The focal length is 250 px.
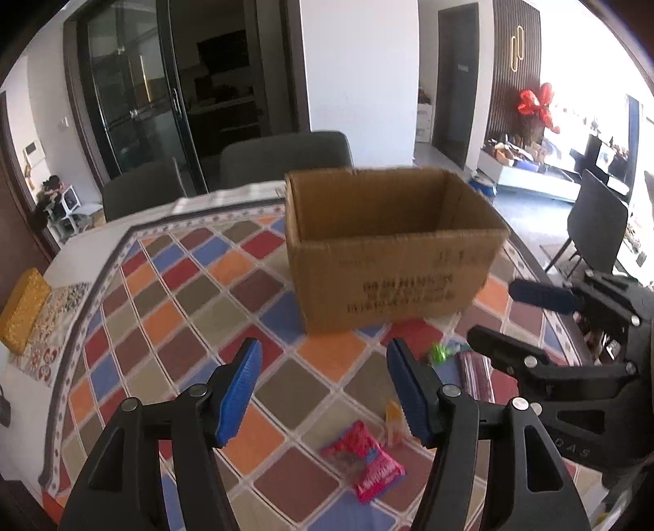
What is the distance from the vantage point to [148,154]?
3.992 ft

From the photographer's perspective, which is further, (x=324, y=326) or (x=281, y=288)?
(x=281, y=288)

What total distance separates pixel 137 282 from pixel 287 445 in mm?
417

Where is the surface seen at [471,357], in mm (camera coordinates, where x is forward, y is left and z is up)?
(266, -185, -100)

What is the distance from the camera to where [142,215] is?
23.55 inches

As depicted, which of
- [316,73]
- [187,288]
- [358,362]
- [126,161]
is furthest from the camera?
[126,161]

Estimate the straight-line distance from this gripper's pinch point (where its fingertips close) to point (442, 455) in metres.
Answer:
0.089

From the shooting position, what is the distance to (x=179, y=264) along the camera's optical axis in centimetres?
42.7

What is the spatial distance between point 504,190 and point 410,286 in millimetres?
2500

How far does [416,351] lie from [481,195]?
210mm

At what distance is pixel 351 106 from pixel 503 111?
1.796 metres

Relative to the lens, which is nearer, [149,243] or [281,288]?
[281,288]

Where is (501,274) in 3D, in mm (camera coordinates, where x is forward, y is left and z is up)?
(362, -311, 6)

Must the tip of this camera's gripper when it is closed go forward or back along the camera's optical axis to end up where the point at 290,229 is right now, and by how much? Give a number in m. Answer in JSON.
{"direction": "forward", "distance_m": 0.089}

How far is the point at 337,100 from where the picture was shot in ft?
3.469

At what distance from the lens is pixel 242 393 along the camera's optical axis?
0.279 feet

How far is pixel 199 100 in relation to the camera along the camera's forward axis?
2446 millimetres

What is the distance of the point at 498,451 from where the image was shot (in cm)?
5.1

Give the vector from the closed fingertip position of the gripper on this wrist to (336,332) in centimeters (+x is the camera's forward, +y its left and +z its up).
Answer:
(18.4, -1.6, -3.5)

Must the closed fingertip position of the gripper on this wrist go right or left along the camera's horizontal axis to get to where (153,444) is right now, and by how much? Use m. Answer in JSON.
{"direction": "left", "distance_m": 0.057}

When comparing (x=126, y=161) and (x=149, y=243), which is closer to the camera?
(x=149, y=243)

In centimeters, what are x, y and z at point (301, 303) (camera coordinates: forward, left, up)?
(25.8, 2.3, -2.7)

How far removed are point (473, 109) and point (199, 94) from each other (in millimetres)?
3366

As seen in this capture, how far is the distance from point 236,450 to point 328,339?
6.99 inches

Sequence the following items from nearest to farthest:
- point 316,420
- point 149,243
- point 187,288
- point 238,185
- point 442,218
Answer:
point 316,420, point 442,218, point 187,288, point 149,243, point 238,185

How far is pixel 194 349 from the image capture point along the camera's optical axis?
1.000ft

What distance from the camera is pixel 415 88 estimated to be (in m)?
0.999
